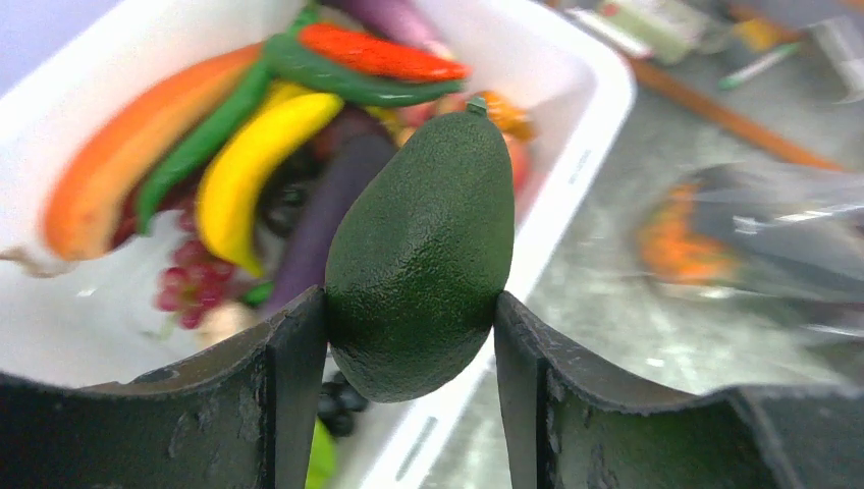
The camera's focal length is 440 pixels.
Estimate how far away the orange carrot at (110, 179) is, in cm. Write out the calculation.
True size ≈ 17.4 cm
Opposite edges: (55, 251), (201, 62)
Size in the image = √((201 - 55)² + (251 - 62)²) = 239 px
Distance from the camera = focal length · true size / size in the image = 440 · 17.4 / 239 = 32.0 cm
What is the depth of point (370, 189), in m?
0.137
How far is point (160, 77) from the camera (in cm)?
32.0
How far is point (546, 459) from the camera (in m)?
0.078
